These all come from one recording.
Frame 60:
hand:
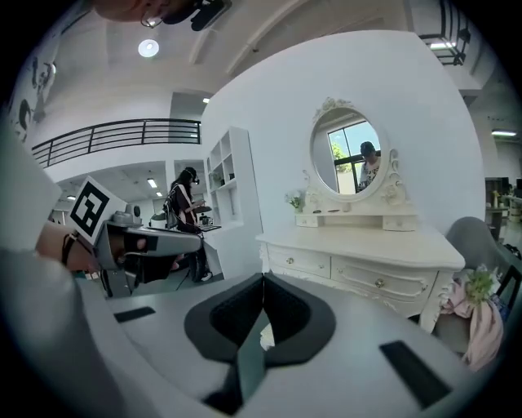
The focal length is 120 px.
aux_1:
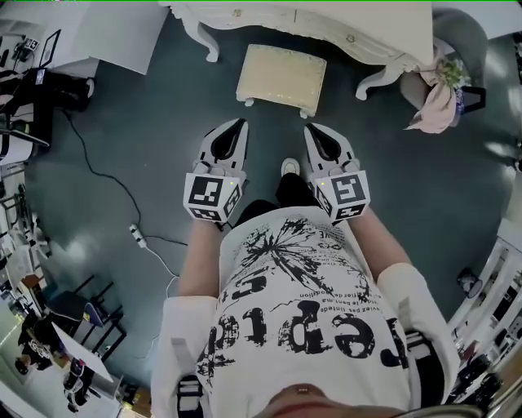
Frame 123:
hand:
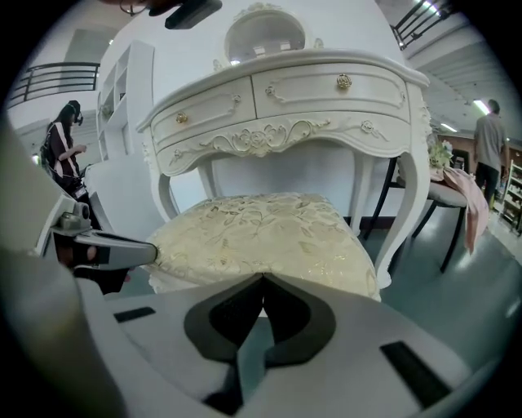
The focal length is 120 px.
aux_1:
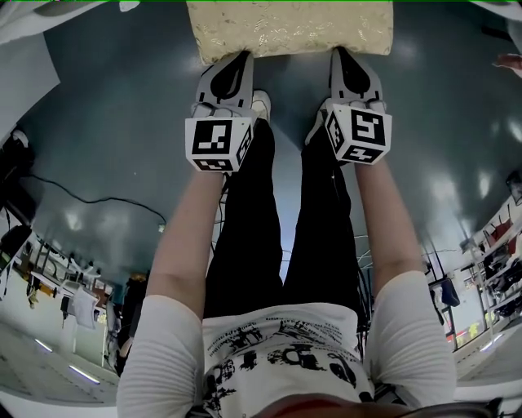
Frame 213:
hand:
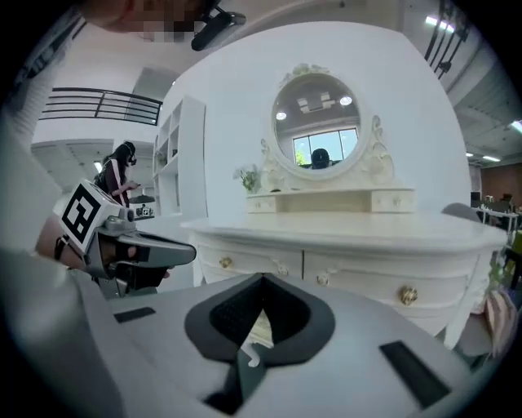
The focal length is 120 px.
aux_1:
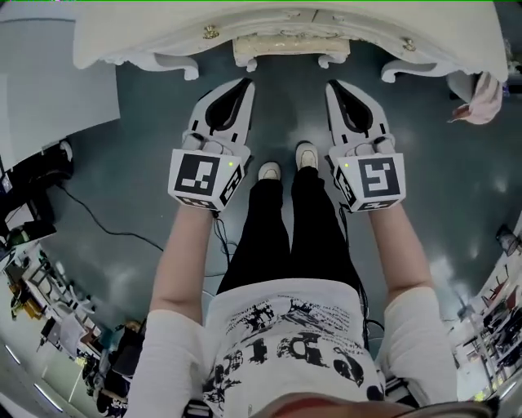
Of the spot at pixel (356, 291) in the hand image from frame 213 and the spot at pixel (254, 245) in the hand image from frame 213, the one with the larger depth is the spot at pixel (254, 245) in the hand image from frame 213.
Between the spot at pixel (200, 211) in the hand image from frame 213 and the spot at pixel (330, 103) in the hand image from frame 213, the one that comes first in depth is the spot at pixel (330, 103) in the hand image from frame 213.
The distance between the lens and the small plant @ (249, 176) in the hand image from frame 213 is 0.65 m.
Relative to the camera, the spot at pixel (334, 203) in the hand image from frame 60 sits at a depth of 0.76 m.
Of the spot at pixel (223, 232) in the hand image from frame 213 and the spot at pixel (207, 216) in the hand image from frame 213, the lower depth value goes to the spot at pixel (223, 232) in the hand image from frame 213.
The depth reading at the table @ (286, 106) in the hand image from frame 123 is 0.23 m.
